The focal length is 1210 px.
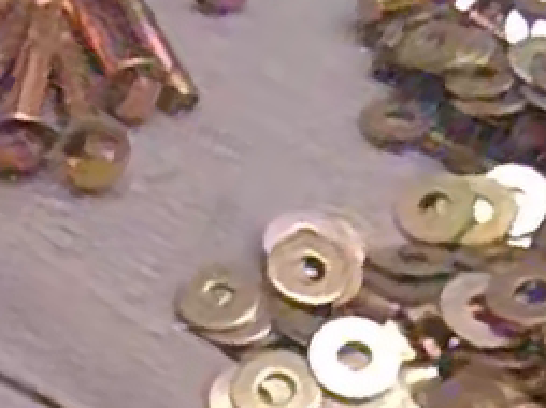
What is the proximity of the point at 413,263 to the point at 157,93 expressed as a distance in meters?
0.09

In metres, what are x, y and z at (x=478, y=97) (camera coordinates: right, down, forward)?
(0.057, -0.030, 0.347)

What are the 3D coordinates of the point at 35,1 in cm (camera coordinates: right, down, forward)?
(-7.1, -6.1, 35.7)

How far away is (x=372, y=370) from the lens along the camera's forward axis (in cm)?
29.1

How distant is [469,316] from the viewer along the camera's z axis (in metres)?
0.30

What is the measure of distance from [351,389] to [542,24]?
12.7cm

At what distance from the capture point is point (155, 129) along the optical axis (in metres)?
0.34

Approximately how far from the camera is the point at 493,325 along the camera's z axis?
0.30 metres

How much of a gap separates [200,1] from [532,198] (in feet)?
0.40

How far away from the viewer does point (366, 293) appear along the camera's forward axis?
1.008ft

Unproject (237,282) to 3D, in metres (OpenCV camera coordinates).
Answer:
(-0.009, 0.020, 0.313)

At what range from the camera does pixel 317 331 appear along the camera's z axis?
29.8cm

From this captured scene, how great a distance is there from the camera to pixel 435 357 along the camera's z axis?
0.30 m

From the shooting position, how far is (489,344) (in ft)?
0.97

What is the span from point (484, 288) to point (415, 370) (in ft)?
0.09

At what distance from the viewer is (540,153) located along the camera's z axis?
334 mm

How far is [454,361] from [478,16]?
11.4cm
